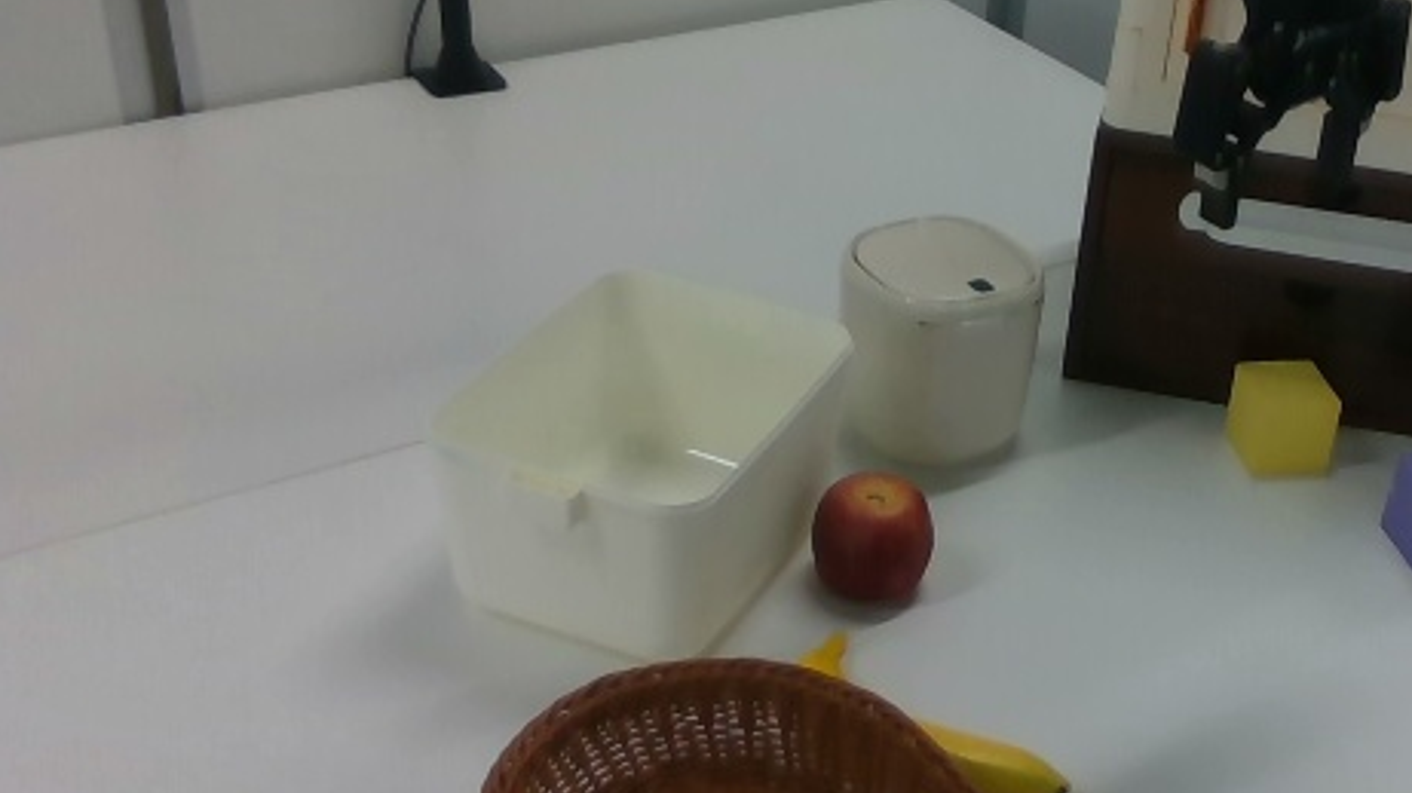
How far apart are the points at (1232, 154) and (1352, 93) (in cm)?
8.4
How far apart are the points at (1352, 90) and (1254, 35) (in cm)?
7.7
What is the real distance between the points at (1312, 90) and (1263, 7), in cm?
6.4
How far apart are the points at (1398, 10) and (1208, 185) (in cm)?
13.8
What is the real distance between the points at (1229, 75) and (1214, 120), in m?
0.025
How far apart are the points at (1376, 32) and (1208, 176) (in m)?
0.123
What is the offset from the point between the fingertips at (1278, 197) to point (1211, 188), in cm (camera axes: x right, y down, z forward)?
-4.2, 0.1, -4.4
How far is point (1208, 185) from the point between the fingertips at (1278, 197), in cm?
6.1
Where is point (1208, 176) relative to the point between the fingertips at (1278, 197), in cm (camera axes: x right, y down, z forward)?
-4.4, -0.5, -4.4
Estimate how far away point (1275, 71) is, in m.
0.947
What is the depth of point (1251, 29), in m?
0.941
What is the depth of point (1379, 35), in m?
0.993
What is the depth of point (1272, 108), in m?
0.950
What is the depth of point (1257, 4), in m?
0.932
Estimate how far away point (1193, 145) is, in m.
0.951
